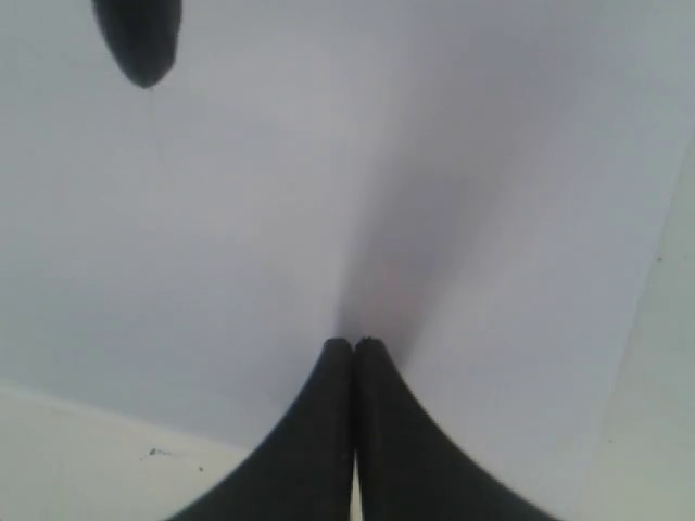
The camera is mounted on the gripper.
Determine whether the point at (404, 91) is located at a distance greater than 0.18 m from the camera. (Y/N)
N
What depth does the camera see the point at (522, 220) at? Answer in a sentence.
It's about 0.129 m away.
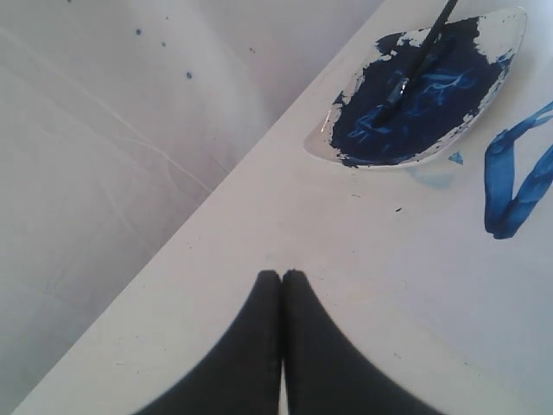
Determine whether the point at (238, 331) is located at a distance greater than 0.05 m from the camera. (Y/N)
Y
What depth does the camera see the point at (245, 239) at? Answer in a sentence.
It's about 0.564 m away.
